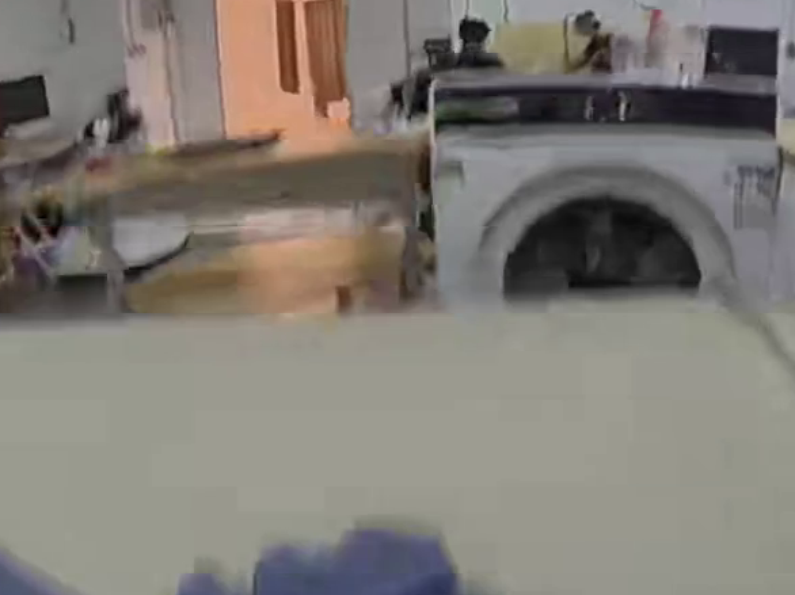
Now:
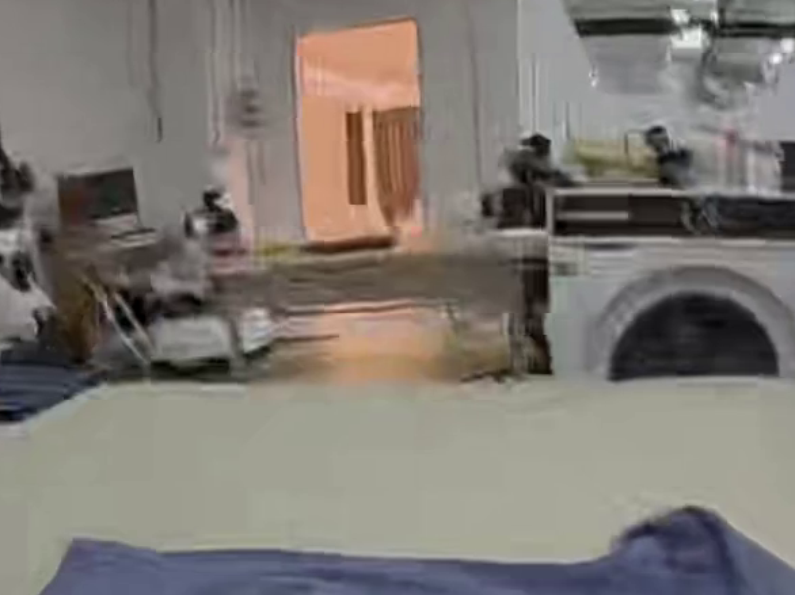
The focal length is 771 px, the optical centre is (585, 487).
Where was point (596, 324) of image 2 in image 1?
[489, 227]
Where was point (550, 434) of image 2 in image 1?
[383, 389]
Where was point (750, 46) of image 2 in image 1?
out of view
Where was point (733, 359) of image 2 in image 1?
[653, 262]
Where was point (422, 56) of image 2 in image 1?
out of view
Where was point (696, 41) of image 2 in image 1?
out of view
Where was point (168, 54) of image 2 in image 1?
out of view
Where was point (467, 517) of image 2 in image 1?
[235, 530]
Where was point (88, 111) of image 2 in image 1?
out of view
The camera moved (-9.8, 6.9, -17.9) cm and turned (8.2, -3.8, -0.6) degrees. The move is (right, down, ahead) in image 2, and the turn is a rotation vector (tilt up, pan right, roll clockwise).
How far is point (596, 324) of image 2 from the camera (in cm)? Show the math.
Same point in image 1: (489, 227)
Lens distortion: too large to triangulate
Depth ≈ 151.6 cm
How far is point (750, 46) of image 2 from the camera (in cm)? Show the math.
Same point in image 1: out of view, so can't triangulate
Depth ≈ 668.1 cm
